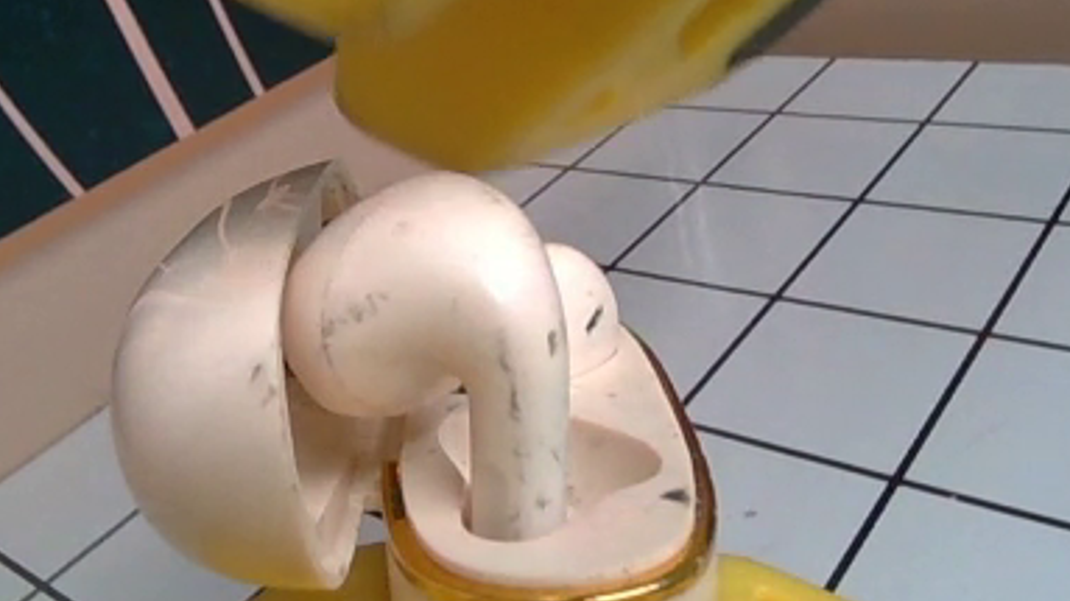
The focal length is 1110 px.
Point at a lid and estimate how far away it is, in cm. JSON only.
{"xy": [244, 473], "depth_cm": 6.9}
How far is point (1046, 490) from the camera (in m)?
0.392
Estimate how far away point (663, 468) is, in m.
0.078
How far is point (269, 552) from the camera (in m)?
0.072
